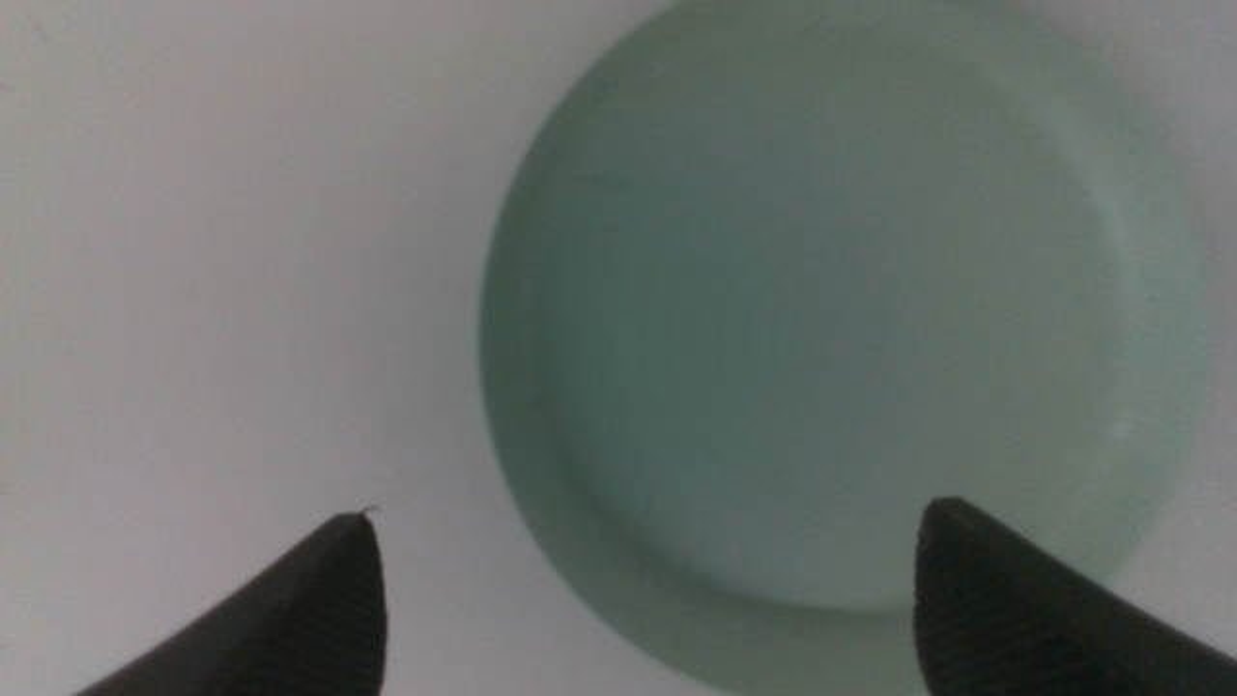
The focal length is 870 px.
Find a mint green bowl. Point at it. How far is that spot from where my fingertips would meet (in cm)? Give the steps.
Where the fingertips would meet: at (646, 576), depth ≈ 11.9 cm
Mint green bowl: at (843, 310), depth ≈ 24.0 cm
Forward = object depth - fingertip depth = 24.0 - 11.9 = 12.1 cm
Right of the fingertips ≈ 5.8 cm
Down from the fingertips ≈ -4.1 cm
Straight-line distance = √(forward² + right² + down²) = √(12.1² + 5.8² + (-4.1)²) = 14.0 cm
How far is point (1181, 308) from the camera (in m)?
0.254
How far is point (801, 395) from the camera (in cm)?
24.0
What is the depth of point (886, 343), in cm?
24.3
